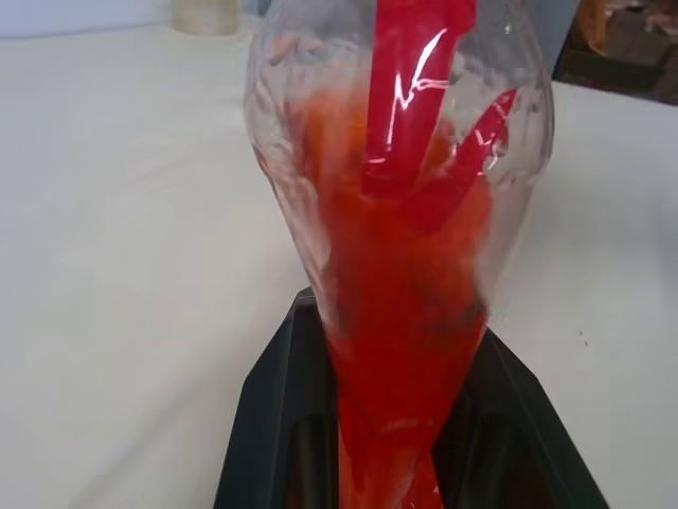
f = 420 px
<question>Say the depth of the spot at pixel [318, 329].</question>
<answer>about 2.8 inches</answer>
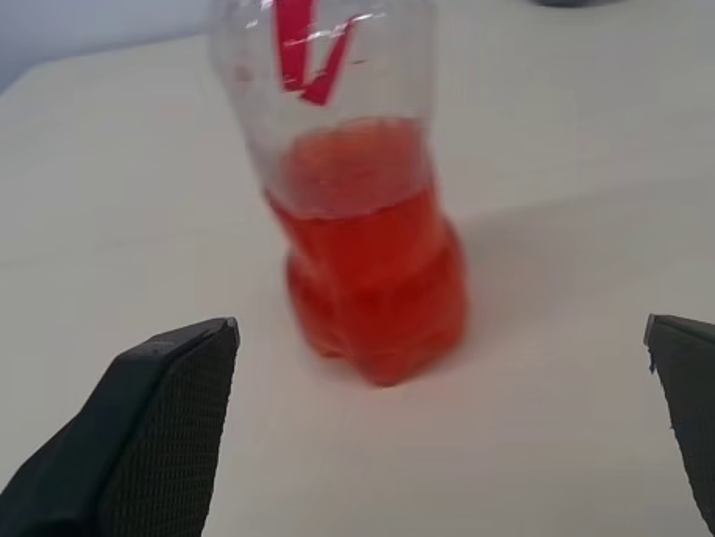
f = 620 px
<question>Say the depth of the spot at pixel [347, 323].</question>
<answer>about 7.6 inches</answer>
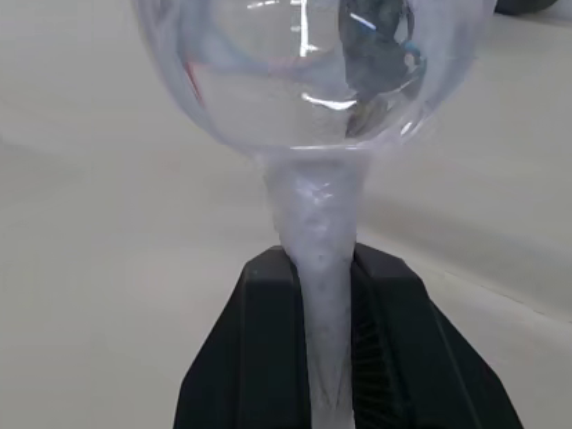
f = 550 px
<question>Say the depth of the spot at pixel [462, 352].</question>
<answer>about 2.7 inches</answer>
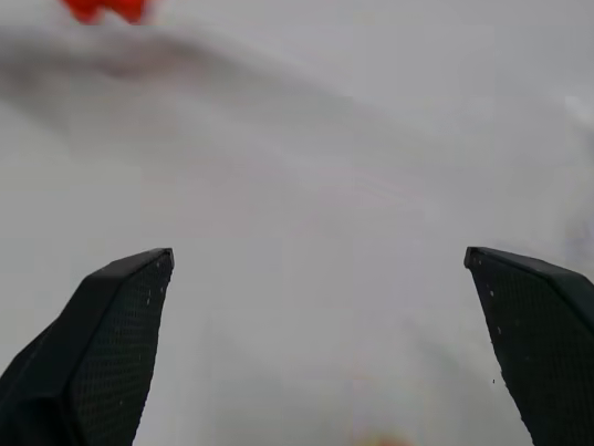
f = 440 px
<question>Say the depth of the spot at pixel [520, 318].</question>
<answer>about 3.3 inches</answer>
